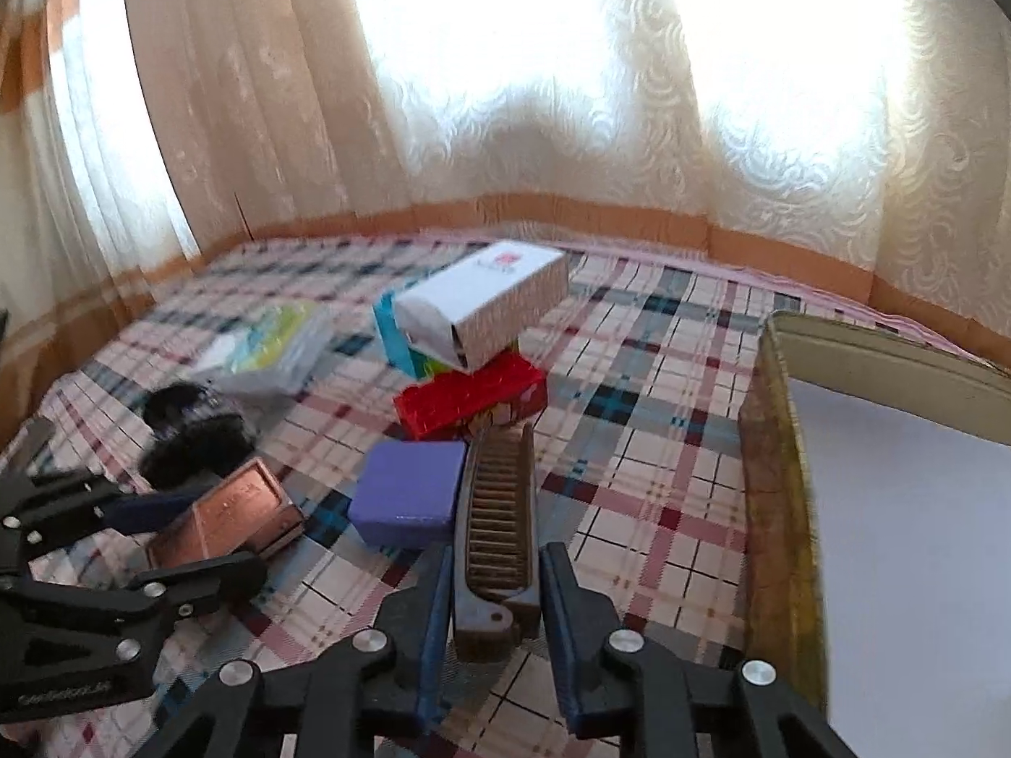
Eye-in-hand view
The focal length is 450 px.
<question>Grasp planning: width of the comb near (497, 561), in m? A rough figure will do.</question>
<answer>Approx. 0.02 m.</answer>
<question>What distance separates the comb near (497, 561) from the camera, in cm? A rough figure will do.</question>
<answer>Approx. 11 cm.</answer>
